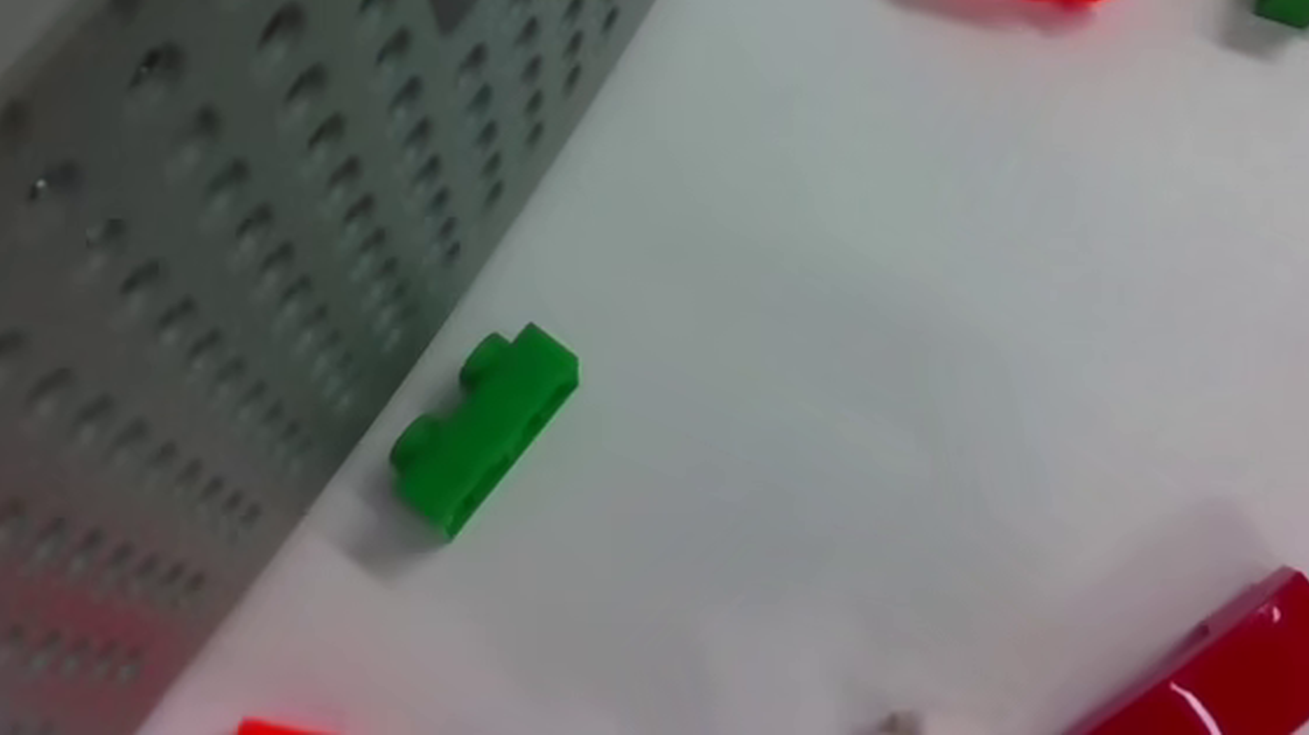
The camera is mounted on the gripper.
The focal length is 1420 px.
What's the depth of the green block in this frame? Tell me briefly.
Maybe 0.207 metres.
The green block — how wide is it in reality? Tell me briefly.
About 0.013 metres across.
longest dimension the green block
Tell me briefly.
around 0.032 metres
